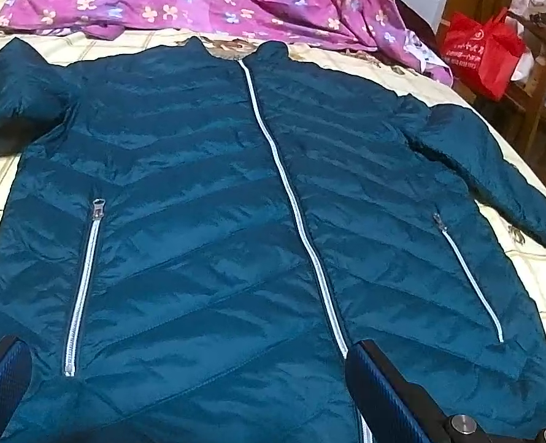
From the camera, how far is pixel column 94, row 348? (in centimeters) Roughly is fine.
Roughly 21 centimeters.
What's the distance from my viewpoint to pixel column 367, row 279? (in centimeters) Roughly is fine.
Roughly 32 centimeters.
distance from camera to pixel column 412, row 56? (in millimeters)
Roughly 1080 millimeters.
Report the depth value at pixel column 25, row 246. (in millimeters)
Roughly 252 millimeters.
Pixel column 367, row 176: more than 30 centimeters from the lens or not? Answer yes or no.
Yes.
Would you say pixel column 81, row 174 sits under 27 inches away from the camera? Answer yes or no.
Yes.
